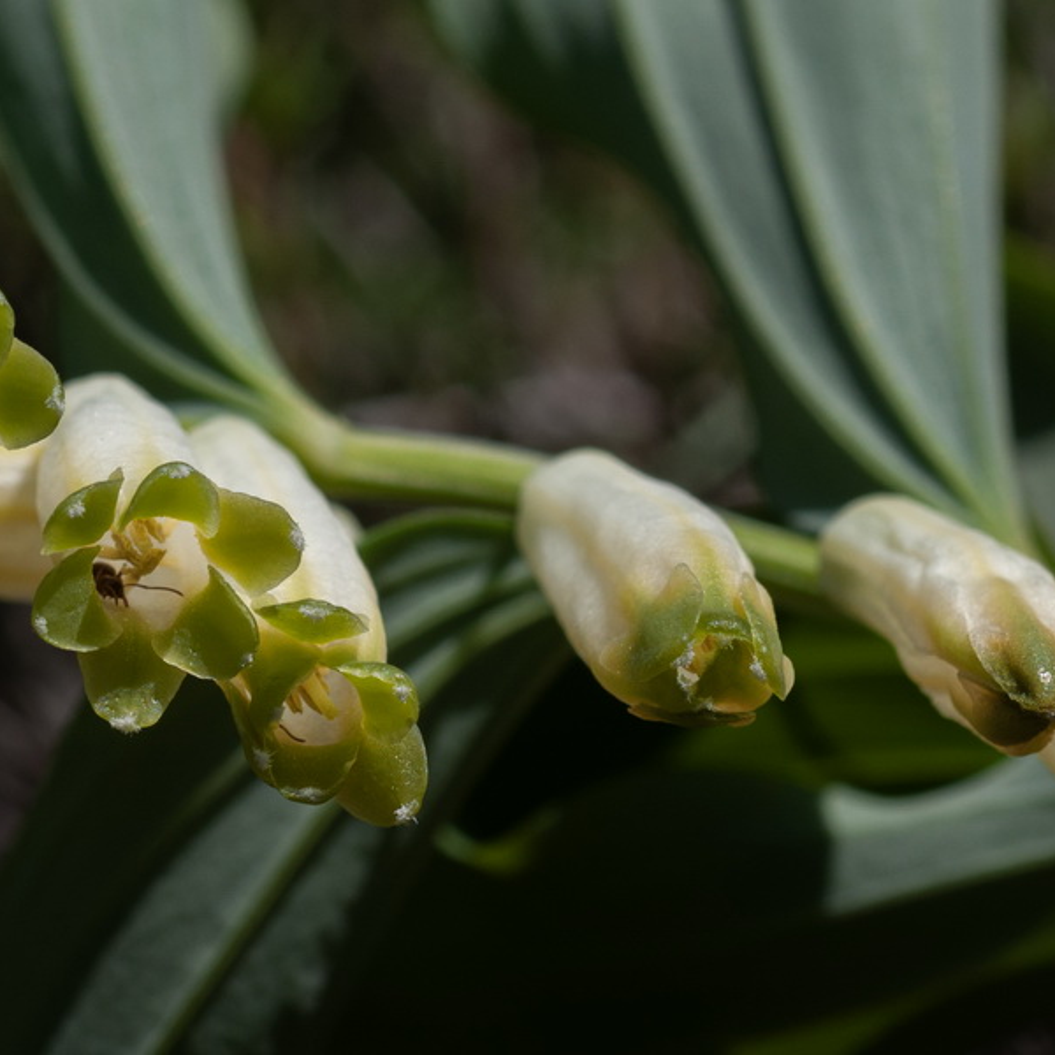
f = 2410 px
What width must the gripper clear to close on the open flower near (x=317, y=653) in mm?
6 mm
